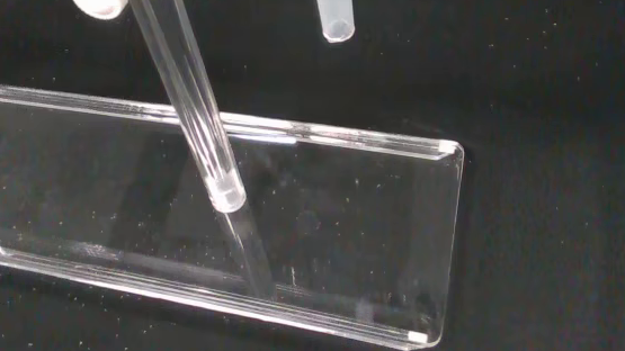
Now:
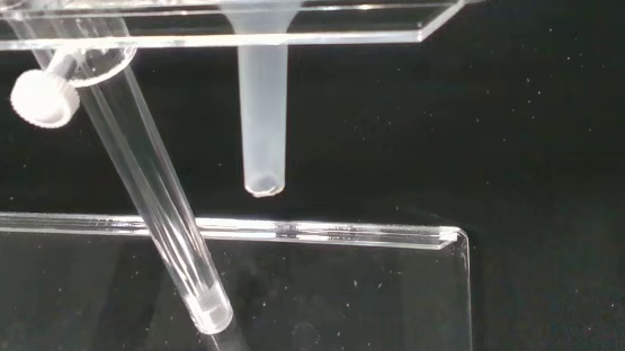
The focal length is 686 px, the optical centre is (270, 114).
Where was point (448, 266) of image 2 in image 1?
[443, 175]
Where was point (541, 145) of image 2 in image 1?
[547, 74]
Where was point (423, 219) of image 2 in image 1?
[426, 133]
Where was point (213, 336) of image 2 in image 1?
[227, 215]
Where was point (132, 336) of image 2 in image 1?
[156, 209]
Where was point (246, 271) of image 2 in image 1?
[260, 163]
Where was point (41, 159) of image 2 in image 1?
[81, 45]
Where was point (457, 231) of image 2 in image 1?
[455, 145]
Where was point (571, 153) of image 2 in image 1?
[574, 84]
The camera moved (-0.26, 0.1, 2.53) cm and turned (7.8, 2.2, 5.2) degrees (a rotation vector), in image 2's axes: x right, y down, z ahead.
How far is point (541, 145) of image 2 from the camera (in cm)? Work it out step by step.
In image 1: (547, 74)
Lens distortion: small
With the camera's turn undone = (547, 74) rotated by (-7.8, -2.2, -5.2) degrees = (516, 144)
Shift in x = 516 − 541 = -25 px
Pixels from centre = 516 − 270 = 246 px
Depth = (focal length × move right − pixels from centre × move ahead) ÷ shift = (686 × (-0.26) − 246 × 2.53) ÷ (-25) = (-178.36 − 622.38) ÷ (-25) = -800.74 ÷ (-25) = 32.0 cm
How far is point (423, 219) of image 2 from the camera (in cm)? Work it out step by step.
In image 1: (426, 133)
Lens distortion: small
With the camera's turn undone = (426, 133) rotated by (-7.8, -2.2, -5.2) degrees = (406, 214)
Shift in x = 406 − 423 = -17 px
Pixels from centre = 406 − 270 = 136 px
Depth = (focal length × move right − pixels from centre × move ahead) ÷ shift = (686 × (-0.26) − 136 × 2.53) ÷ (-17) = (-178.36 − 344.08) ÷ (-17) = -522.44 ÷ (-17) = 30.7 cm
